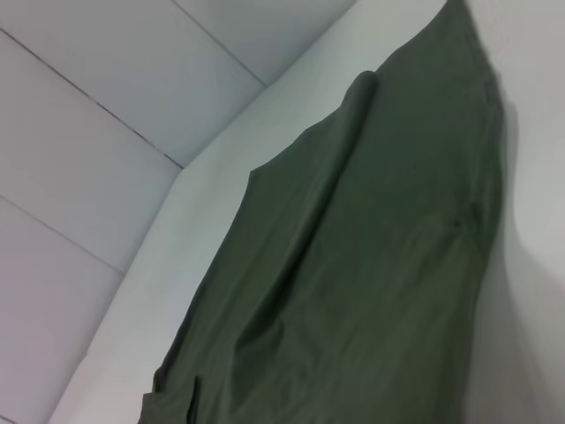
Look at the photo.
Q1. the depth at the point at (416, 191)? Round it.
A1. 0.47 m

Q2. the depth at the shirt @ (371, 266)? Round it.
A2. 0.45 m

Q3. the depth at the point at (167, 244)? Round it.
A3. 1.11 m

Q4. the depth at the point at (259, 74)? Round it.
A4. 1.24 m

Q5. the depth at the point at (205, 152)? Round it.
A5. 1.39 m

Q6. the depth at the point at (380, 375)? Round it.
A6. 0.35 m

